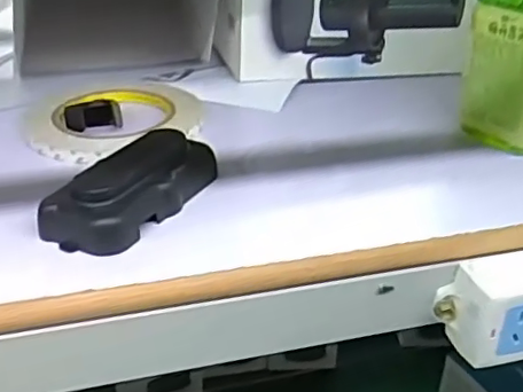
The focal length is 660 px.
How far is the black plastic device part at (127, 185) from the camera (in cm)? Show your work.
Endpoints: (60, 249), (206, 143)
Actual size ~ 9.6 cm
Size in pixels = sqrt((206 - 60)**2 + (249 - 143)**2) = 180 px
Distance = focal length * actual size / size in pixels = 660 * 9.6 / 180 = 35.2 cm
